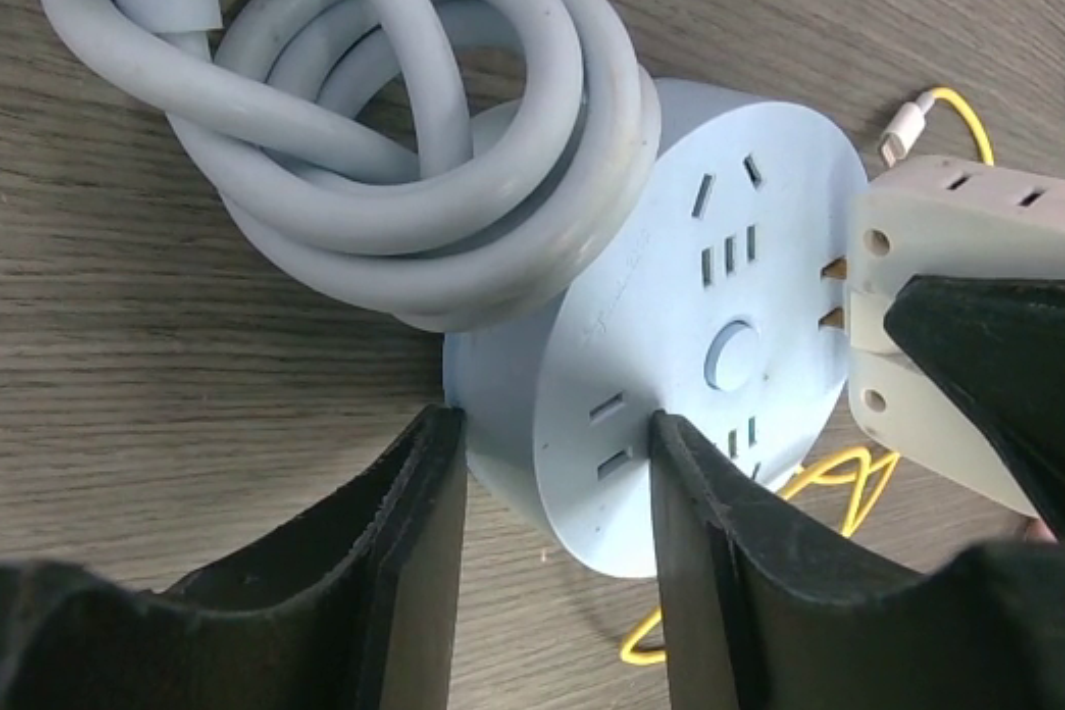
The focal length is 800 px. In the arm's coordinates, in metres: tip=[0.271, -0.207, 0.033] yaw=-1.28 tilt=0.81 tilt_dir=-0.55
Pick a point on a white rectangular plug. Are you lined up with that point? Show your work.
White rectangular plug: pixel (941, 235)
Spot straight below the gripper: (557, 426)
Error right in the picture ≈ 0.056 m
Error up in the picture ≈ 0.035 m
Picture right, in the arm's axes = (cos(yaw), sin(yaw)) = (cos(-1.28), sin(-1.28)) = (0.287, -0.958)
Picture up, in the arm's axes = (-sin(yaw), cos(yaw)) = (0.958, 0.287)
Move = error right × picture right + error up × picture up = 0.056 × (0.287, -0.958) + 0.035 × (0.958, 0.287) = (0.050, -0.044) m
New position = tip + move = (0.271, -0.207) + (0.050, -0.044) = (0.321, -0.251) m
Distance to move = √(0.050² + (-0.044)²) = 0.067 m
Lined up (within 0.02 m)? 0.067 ≥ 0.02, so no
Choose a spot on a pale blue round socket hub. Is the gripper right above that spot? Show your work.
Pale blue round socket hub: pixel (706, 345)
Spot straight below the gripper: (557, 426)
Error right in the picture ≈ 0.026 m
Error up in the picture ≈ 0.013 m
Picture right, in the arm's axes = (cos(yaw), sin(yaw)) = (cos(-1.28), sin(-1.28)) = (0.287, -0.958)
Picture up, in the arm's axes = (-sin(yaw), cos(yaw)) = (0.958, 0.287)
Move = error right × picture right + error up × picture up = 0.026 × (0.287, -0.958) + 0.013 × (0.958, 0.287) = (0.020, -0.021) m
New position = tip + move = (0.271, -0.207) + (0.020, -0.021) = (0.291, -0.228) m
Distance to move = √(0.020² + (-0.021)²) = 0.029 m
Lined up (within 0.02 m)? 0.029 ≥ 0.02, so no
